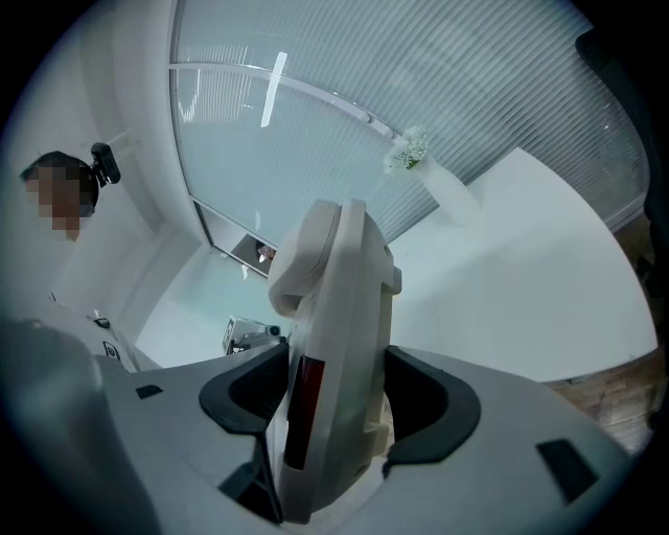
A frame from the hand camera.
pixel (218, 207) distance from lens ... 106.8 cm.
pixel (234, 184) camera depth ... 84.6 cm.
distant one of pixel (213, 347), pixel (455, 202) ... Pixel (213, 347).
